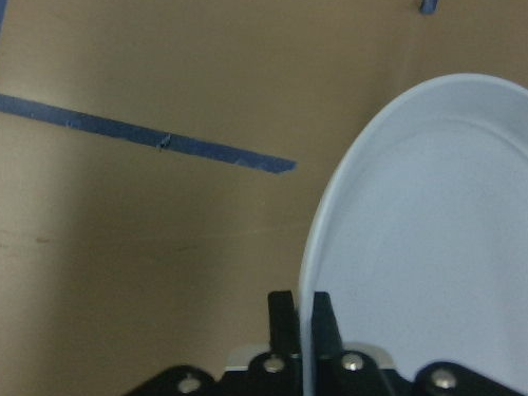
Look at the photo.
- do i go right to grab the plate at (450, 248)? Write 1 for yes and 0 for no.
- 1
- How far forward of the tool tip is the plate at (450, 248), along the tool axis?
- About 3.7 centimetres, forward only.
